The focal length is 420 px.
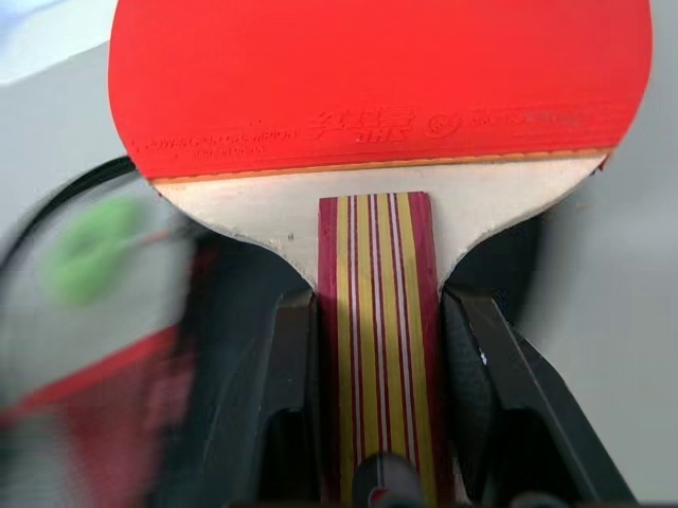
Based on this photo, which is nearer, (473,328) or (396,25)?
(473,328)

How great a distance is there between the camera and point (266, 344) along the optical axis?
0.07 m

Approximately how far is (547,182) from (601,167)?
0.02 m

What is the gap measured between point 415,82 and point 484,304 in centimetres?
6.4

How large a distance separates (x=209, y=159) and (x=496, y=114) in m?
0.07

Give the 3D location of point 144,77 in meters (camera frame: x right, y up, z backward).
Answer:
(-0.054, 0.050, -0.117)

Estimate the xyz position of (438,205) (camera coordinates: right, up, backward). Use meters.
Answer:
(0.024, 0.011, -0.098)

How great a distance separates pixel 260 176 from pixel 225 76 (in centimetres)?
3.2

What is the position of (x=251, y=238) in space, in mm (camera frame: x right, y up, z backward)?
(-20, 4, -101)

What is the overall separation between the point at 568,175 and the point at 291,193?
0.07m

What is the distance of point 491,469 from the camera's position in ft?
0.20

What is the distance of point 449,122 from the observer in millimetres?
104

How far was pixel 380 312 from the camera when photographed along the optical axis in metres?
0.08

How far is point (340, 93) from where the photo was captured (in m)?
0.11

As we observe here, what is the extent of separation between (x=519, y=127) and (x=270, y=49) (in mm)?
69

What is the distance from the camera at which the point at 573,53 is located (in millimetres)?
104

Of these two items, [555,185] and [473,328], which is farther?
[555,185]

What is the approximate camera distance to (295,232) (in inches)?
3.90

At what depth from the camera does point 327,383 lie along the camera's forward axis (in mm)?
75

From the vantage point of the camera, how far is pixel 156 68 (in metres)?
0.12
